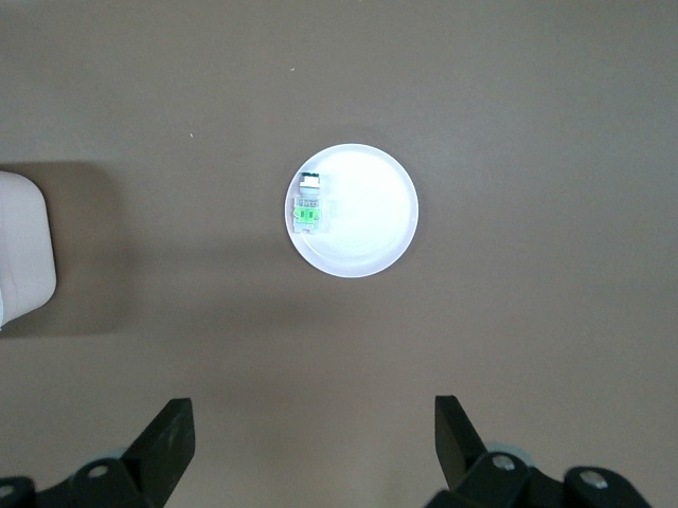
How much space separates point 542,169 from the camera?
0.571 meters

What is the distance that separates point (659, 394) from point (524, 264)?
29.4 centimetres

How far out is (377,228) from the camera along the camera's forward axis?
58.4 cm

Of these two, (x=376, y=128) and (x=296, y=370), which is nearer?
(x=376, y=128)

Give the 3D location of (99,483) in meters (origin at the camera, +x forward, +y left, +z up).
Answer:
(0.099, 0.059, -0.056)

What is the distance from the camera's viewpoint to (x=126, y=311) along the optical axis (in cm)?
61.1

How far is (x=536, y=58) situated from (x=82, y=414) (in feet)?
2.795

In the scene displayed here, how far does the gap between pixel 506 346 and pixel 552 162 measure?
0.274 meters

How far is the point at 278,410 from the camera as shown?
24.81 inches

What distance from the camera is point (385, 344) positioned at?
612mm

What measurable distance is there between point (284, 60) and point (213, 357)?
1.445ft

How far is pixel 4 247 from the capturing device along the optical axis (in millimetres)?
473

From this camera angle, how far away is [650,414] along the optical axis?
0.620m

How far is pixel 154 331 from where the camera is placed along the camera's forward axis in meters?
0.616

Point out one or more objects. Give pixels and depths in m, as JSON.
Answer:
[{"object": "green switch", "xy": [308, 204], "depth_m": 0.557}]

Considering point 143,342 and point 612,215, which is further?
point 143,342

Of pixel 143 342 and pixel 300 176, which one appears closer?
pixel 300 176

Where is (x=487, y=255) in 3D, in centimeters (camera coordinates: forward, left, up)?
(59.0, -21.1, 0.0)
